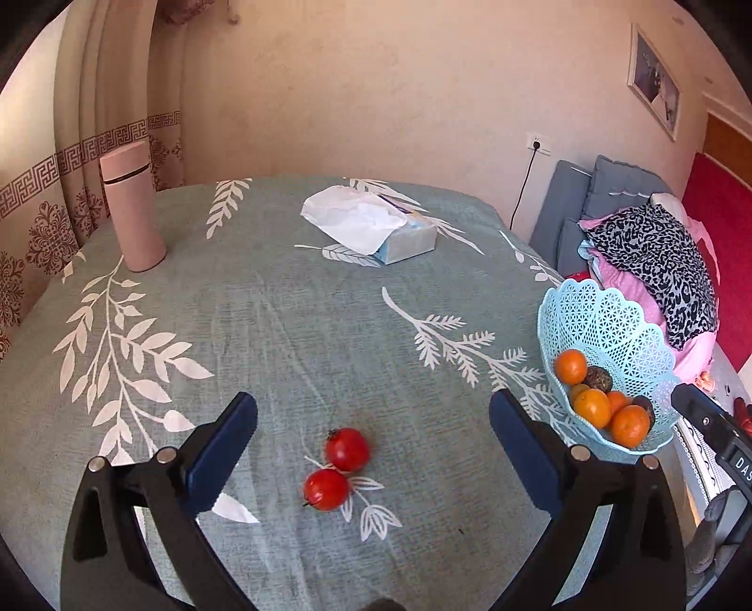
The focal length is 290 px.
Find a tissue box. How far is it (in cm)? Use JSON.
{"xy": [413, 238], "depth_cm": 35.4}
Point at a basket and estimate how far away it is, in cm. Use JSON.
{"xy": [588, 319], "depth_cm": 28.9}
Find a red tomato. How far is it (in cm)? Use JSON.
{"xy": [348, 452], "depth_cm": 16.5}
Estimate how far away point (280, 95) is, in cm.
75.9
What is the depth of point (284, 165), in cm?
94.2
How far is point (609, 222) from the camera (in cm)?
107.6
